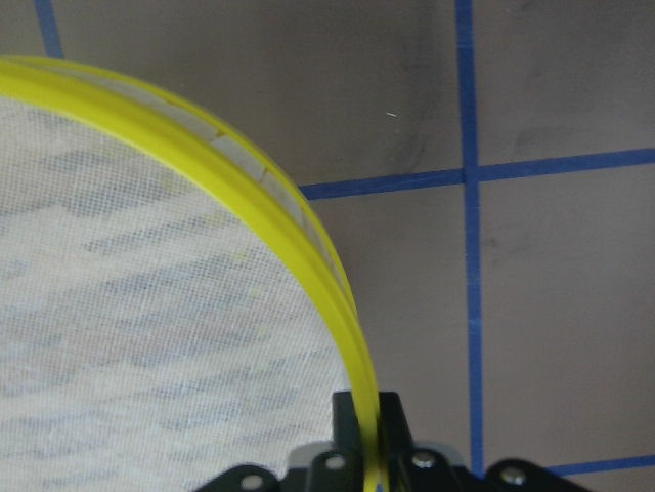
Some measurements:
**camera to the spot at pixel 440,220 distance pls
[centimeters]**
About 29.5 cm

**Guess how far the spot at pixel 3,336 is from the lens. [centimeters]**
About 15.6 cm

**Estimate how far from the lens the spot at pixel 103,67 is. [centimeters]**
About 26.3 cm

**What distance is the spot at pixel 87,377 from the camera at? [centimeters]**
About 16.2 cm

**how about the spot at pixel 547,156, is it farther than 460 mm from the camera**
Nope

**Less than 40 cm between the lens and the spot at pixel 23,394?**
Yep

